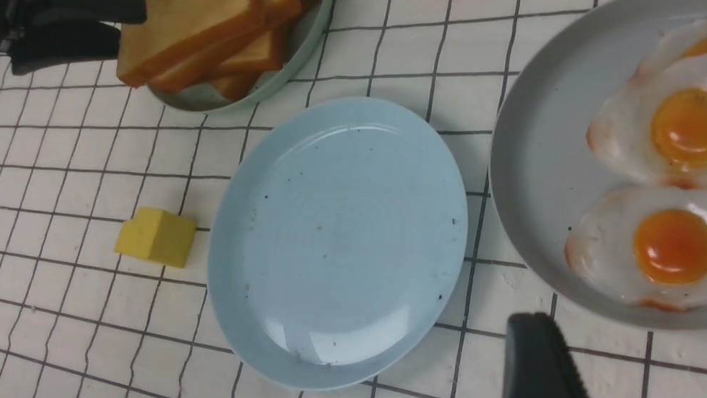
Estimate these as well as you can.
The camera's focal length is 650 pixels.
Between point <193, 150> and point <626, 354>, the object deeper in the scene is point <193, 150>.
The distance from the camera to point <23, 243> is 0.614 m.
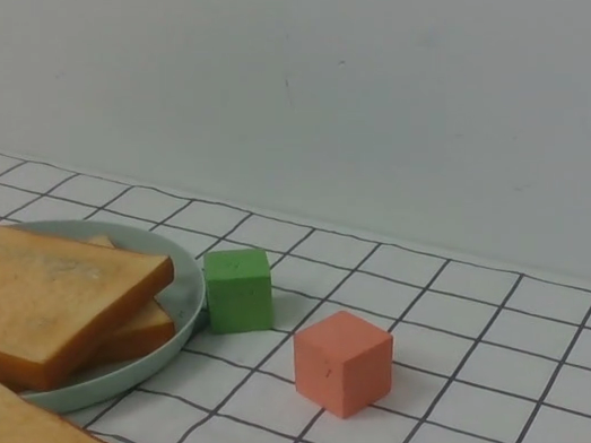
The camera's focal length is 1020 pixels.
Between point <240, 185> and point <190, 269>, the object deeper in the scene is point <240, 185>.
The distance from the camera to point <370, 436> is 0.493 m.
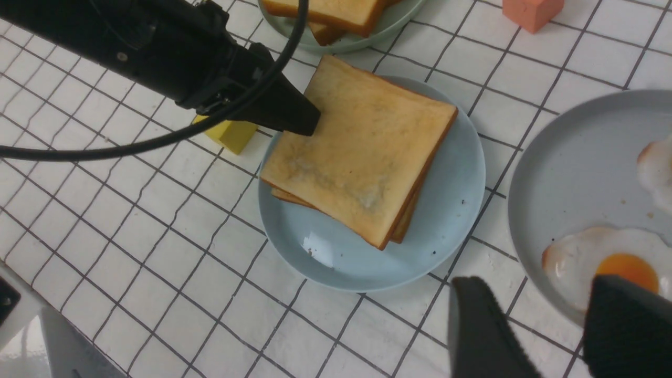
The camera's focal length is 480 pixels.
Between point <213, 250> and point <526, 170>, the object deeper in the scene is point <213, 250>.
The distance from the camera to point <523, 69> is 0.402 m.
